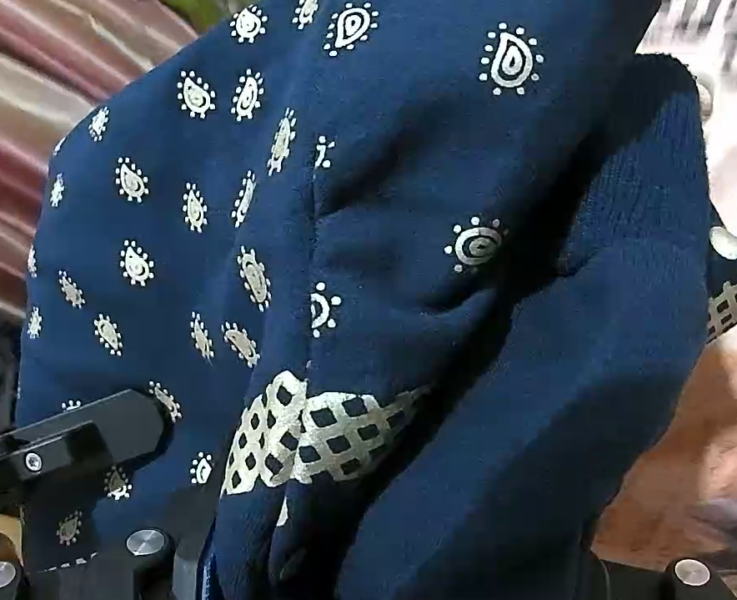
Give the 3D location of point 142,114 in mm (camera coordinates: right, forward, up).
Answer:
(-63, 127, 52)

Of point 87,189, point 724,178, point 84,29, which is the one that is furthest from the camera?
point 84,29

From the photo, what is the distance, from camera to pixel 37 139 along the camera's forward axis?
131.2 cm

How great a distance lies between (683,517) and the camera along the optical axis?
0.167 m

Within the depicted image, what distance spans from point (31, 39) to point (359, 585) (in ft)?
6.086

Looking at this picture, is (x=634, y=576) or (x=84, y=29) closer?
(x=634, y=576)

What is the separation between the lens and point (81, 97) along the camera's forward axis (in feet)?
4.678

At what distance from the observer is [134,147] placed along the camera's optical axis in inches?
5.02

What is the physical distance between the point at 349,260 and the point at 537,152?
0.031 m

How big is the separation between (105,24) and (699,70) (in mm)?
1766

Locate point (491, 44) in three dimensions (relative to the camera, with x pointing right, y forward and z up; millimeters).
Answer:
(18, 66, 37)

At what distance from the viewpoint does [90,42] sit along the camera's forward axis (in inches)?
53.91

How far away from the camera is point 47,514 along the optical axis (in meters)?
0.132

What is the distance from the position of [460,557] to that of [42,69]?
6.062 feet

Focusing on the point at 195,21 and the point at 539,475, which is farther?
the point at 195,21

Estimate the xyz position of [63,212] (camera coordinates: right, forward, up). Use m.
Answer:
(-0.094, 0.137, 0.028)

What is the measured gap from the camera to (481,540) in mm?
62

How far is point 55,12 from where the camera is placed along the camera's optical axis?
126.2cm

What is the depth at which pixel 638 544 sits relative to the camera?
17.5cm

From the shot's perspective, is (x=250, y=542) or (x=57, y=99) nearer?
(x=250, y=542)

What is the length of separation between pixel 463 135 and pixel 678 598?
8.2 cm

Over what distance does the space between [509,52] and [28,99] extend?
5.738 feet

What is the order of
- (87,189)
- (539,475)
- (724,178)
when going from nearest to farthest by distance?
1. (539,475)
2. (87,189)
3. (724,178)
